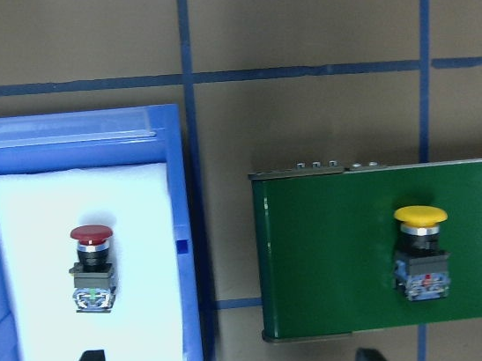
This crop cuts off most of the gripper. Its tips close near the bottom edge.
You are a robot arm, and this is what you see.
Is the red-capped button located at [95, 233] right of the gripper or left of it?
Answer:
left
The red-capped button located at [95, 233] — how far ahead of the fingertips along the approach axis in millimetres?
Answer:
205
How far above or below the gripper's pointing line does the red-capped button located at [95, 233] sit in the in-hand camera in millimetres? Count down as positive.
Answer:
-14
